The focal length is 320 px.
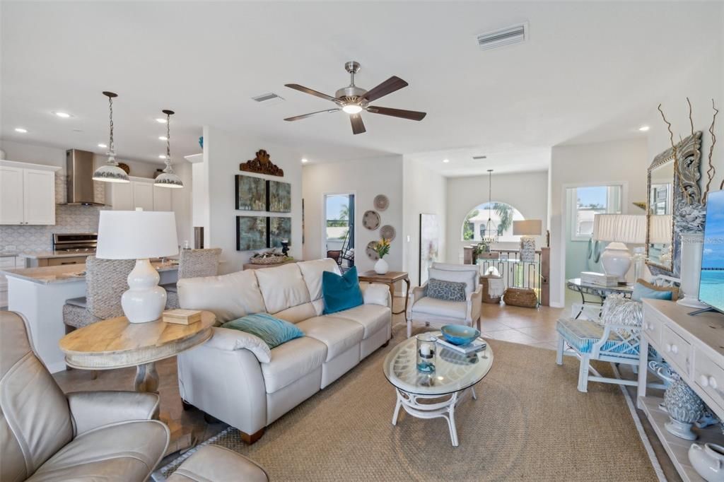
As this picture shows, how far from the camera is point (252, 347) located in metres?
2.03

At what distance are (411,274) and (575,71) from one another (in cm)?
454

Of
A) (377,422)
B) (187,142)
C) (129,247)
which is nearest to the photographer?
(129,247)

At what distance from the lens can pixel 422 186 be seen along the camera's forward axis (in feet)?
24.1

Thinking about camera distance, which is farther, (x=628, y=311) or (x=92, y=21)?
(x=628, y=311)

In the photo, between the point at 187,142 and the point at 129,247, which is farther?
the point at 187,142

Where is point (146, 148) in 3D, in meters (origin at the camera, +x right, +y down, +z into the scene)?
(-3.86, -1.65, 5.77)

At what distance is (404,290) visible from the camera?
6.59 meters

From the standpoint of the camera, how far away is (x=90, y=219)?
6254 millimetres

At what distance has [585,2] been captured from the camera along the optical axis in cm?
195

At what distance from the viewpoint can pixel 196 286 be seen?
8.13 ft

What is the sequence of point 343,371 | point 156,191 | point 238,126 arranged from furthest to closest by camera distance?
point 156,191, point 238,126, point 343,371

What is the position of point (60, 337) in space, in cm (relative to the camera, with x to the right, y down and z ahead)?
(-298, 95, 318)

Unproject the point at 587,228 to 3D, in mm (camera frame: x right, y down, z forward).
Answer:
(4792, -263, 6848)

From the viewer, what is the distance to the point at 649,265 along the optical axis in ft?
11.8

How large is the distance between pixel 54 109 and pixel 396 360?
4.81 m

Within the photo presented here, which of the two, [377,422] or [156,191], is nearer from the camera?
[377,422]

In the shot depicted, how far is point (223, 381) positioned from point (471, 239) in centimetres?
826

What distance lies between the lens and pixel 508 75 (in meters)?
2.88

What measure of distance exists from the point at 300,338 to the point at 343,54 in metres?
2.28

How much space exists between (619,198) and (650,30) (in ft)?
11.8

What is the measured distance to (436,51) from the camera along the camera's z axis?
2.51 meters

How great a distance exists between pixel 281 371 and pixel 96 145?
5833mm
